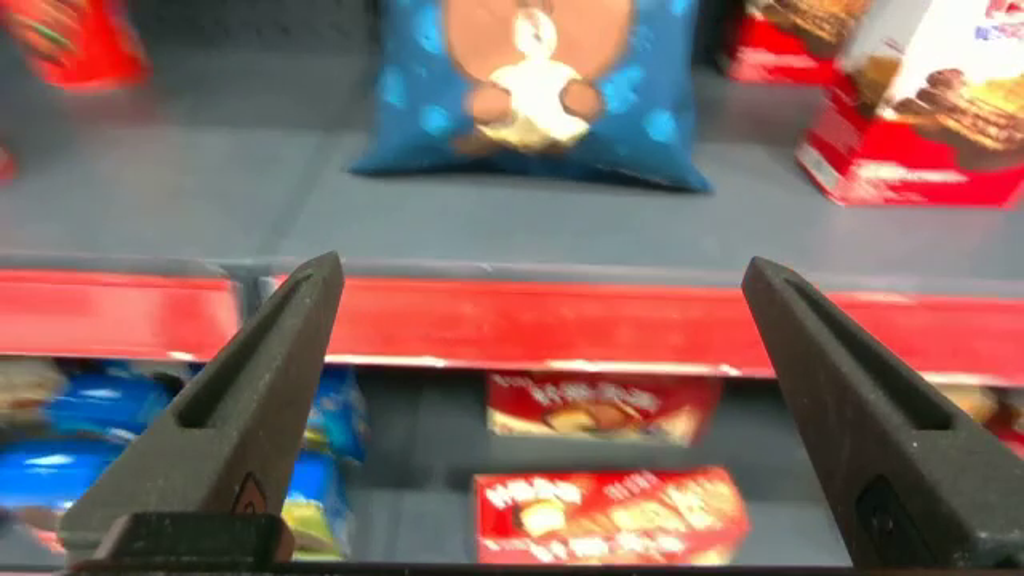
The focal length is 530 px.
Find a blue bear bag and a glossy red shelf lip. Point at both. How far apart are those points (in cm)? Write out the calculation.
Blue bear bag: pixel (535, 87), depth ≈ 27.6 cm
Glossy red shelf lip: pixel (90, 314), depth ≈ 24.6 cm
Offset across the image ≈ 24.3 cm
Depth offset = 27.6 − 24.6 = 3.0 cm
Total distance = √(offset across the image² + depth offset²) = √(24.3² + 3.0²) = 24.5 cm
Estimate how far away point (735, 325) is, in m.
0.247
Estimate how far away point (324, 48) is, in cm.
47.5
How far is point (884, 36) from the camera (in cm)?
26.7
